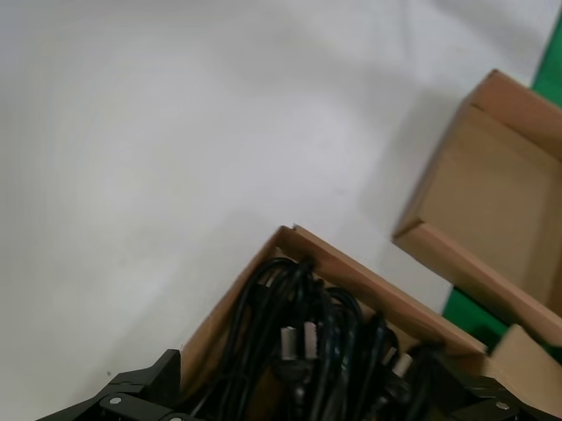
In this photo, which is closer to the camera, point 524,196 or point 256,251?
point 256,251

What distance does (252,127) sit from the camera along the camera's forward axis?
359 mm

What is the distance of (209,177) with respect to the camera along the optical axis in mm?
328

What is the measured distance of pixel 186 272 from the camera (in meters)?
0.290

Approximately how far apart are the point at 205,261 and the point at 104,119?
172 millimetres

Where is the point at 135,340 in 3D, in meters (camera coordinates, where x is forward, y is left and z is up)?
(0.263, 0.113, -0.099)

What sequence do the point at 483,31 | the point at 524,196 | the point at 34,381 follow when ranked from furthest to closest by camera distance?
1. the point at 483,31
2. the point at 524,196
3. the point at 34,381

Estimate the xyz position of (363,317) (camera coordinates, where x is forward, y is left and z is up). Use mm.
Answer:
(280, -65, -85)

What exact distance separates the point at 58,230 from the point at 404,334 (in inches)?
12.06

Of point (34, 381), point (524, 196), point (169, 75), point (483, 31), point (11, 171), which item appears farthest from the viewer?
point (483, 31)

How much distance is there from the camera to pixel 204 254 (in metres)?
0.299

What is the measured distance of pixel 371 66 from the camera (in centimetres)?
43.0

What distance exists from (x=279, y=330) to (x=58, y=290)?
175 millimetres

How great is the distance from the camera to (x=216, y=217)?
1.032ft

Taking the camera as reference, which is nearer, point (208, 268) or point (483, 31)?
point (208, 268)

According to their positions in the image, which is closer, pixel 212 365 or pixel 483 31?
pixel 212 365

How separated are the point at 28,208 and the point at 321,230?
25.5cm

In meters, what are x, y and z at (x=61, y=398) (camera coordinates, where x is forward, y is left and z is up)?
(0.240, 0.157, -0.132)

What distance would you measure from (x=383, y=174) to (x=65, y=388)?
33.7 centimetres

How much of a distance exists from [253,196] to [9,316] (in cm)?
21.3

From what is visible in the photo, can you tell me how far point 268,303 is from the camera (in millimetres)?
252

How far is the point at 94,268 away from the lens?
277 millimetres

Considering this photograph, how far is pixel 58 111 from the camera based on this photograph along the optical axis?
0.323 m
